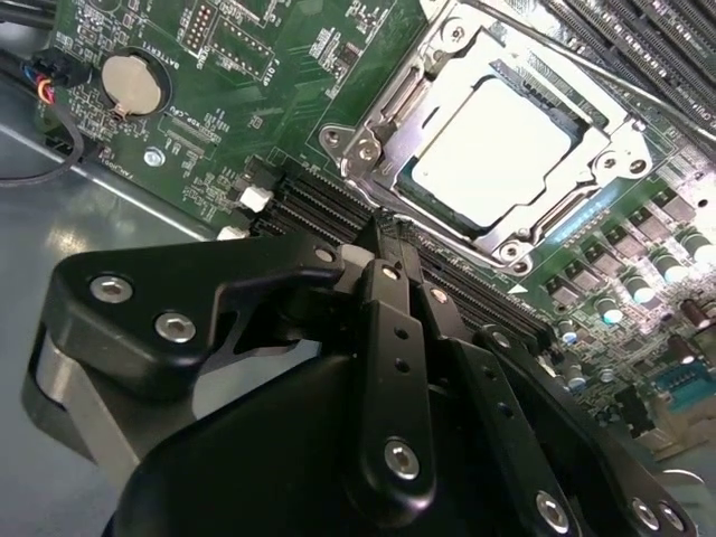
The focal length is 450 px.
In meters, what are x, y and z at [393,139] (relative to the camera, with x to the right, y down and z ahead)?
(0.013, -0.043, 0.152)

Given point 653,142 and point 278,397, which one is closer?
point 278,397

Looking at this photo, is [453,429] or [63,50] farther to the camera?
[63,50]

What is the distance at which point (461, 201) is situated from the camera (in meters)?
0.162

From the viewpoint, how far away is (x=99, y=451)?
0.067 m

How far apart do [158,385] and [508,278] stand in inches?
6.13

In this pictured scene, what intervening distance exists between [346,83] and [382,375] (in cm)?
10.7

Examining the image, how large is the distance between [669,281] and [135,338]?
191 mm

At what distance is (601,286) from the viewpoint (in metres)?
0.187

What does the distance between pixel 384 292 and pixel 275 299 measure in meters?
0.026

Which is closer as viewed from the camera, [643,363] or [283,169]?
[283,169]

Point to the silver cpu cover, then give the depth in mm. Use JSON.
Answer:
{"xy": [446, 214], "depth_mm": 171}

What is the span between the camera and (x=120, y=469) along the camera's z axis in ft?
0.207

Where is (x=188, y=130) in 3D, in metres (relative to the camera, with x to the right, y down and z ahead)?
(-0.061, -0.050, 0.162)

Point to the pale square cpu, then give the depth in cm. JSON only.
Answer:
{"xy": [487, 151], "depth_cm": 15.0}

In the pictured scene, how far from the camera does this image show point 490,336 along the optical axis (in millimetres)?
117

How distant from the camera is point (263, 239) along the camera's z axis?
10.4cm

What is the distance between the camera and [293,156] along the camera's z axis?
165 mm

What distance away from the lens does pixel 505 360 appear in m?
0.109
